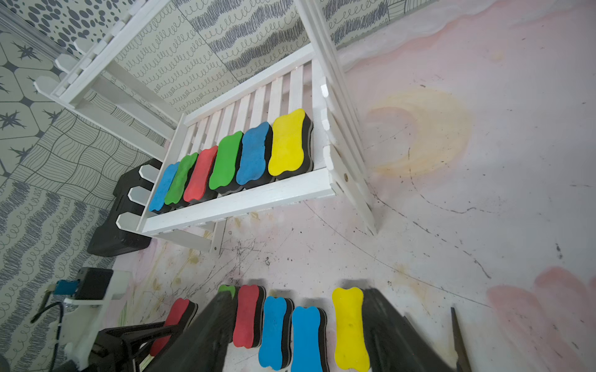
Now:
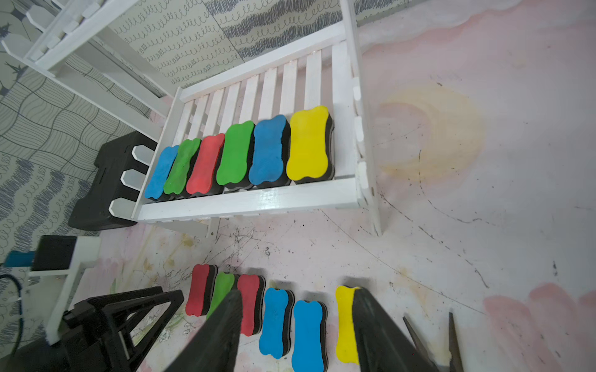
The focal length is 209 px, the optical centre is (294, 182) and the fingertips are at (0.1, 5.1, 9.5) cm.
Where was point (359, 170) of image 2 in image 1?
[324, 154]
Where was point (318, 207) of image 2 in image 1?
[299, 200]
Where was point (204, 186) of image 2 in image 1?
[198, 193]
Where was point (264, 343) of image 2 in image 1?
[263, 355]
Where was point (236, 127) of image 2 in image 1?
[228, 138]
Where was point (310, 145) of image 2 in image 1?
[288, 143]
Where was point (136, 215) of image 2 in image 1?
[141, 228]
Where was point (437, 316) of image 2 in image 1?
[439, 313]
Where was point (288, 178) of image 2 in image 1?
[270, 174]
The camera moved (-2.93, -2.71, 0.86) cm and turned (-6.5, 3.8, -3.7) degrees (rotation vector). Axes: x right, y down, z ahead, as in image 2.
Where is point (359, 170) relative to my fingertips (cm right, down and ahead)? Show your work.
Match in image 1: (324, 154)
Lens distortion: small
With the camera's turn undone = (324, 154) rotated by (6.5, -3.8, 3.7) degrees = (313, 131)
Shift in x = 313 - 359 = -46 px
Pixels from centre = 313 - 294 = 19 px
Depth = (focal length * move right - pixels from centre * move ahead) / shift = (209 * (-2.93) - 19 * 0.86) / (-46) = (-612.37 - 16.34) / (-46) = -628.71 / (-46) = 13.7 cm
Right of the camera = (x - centre x) * depth / focal length = (359 - 294) * 13.7 / 209 = 4.3 cm
Down from the camera = (y - centre y) * depth / focal length = (170 - 182) * 13.7 / 209 = -0.8 cm
Offset = (right, down, depth) - fingertips = (4.3, -0.8, 13.7) - (0.1, 5.1, 9.5) = (4.2, -5.9, 4.2) cm
Would closing now pinch that exact spot? no
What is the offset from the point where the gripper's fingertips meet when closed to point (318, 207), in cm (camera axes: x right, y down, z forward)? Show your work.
Match in image 1: (299, 200)
Lens distortion: small
With the camera's turn undone = (299, 200) rotated by (6.5, -3.8, 3.7) degrees = (285, 176)
Shift in x = 285 - 318 = -33 px
Pixels from centre = 285 - 294 = -9 px
Depth = (focal length * move right - pixels from centre * move ahead) / shift = (209 * (-2.93) - (-9) * 0.86) / (-33) = (-612.37 - (-7.74)) / (-33) = -604.63 / (-33) = 18.3 cm
Right of the camera = (x - centre x) * depth / focal length = (318 - 294) * 18.3 / 209 = 2.1 cm
Down from the camera = (y - centre y) * depth / focal length = (207 - 182) * 18.3 / 209 = 2.2 cm
Offset = (right, down, depth) - fingertips = (2.1, 2.2, 18.3) - (0.1, 5.1, 9.5) = (2.0, -2.9, 8.8) cm
Would closing now pinch that exact spot? no
